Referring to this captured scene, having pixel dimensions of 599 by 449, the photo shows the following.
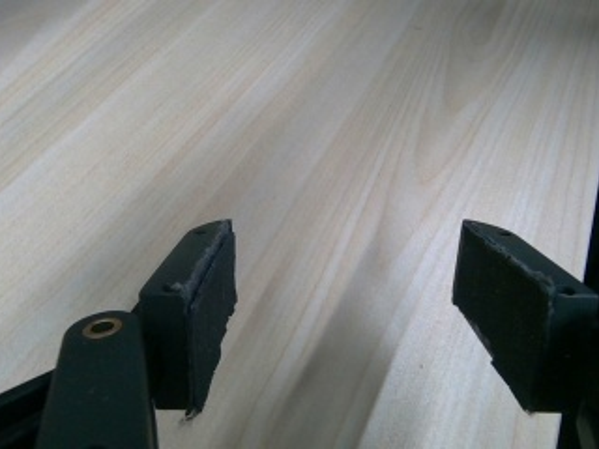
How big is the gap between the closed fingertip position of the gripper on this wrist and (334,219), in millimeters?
33

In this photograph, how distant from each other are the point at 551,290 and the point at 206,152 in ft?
0.391

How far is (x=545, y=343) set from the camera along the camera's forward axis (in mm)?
68

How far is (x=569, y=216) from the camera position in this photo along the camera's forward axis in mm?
159

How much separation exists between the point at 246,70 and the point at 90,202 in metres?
0.082

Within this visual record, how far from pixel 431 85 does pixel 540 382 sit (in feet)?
0.475

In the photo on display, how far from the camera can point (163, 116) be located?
0.509 feet

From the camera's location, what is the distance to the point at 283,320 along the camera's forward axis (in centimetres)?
12.7

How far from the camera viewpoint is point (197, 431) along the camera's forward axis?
11.1 centimetres

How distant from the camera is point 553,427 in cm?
12.1

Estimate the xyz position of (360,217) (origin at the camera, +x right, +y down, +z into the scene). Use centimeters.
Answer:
(2.2, -0.2, 14.6)

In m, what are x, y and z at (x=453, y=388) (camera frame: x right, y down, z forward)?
(0.048, 0.051, 0.124)

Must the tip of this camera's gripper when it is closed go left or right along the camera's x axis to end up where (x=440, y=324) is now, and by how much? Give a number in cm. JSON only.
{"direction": "right", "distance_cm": 3.4}

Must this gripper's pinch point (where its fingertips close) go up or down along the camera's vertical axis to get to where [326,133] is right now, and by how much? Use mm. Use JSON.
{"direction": "up", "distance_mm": 44}

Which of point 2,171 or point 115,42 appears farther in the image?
point 115,42

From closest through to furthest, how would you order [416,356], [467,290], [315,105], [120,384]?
[120,384]
[467,290]
[416,356]
[315,105]

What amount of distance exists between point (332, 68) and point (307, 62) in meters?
0.011

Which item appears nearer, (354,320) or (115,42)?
(354,320)

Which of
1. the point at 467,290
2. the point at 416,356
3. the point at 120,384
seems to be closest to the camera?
the point at 120,384

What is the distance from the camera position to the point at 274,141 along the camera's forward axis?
0.156 m

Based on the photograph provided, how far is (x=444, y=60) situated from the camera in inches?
7.46

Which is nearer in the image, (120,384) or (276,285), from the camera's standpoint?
(120,384)

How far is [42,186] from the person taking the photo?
0.448 feet

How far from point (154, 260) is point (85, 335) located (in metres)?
0.067

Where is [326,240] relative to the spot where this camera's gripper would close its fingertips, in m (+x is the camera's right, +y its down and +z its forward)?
(-0.003, -0.002, 0.028)

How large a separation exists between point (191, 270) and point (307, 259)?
6.6 cm

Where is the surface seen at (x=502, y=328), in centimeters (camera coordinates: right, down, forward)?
(4.1, 2.1, 8.0)
